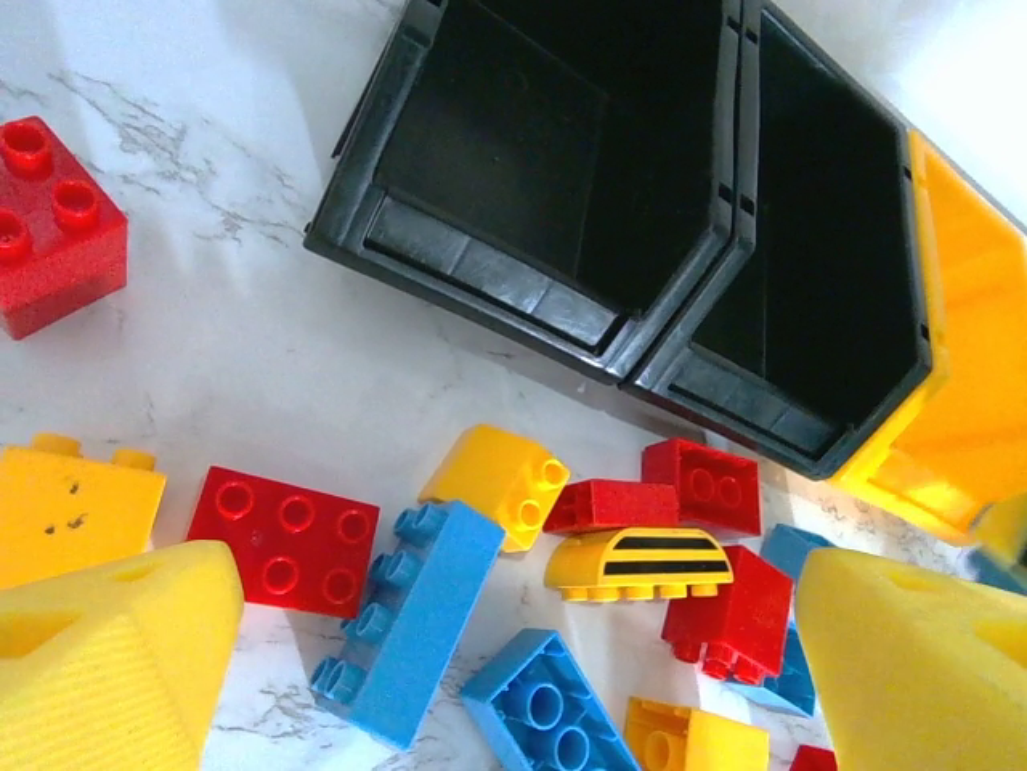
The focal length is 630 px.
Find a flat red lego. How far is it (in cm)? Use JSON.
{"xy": [286, 540], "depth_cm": 16.6}
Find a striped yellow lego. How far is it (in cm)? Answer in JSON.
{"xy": [639, 562], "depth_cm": 21.2}
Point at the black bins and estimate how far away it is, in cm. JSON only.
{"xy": [544, 145], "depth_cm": 28.5}
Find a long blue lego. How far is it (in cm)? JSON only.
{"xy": [409, 619], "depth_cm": 16.7}
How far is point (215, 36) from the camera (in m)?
0.219
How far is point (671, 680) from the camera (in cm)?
24.3
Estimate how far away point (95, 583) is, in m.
0.076
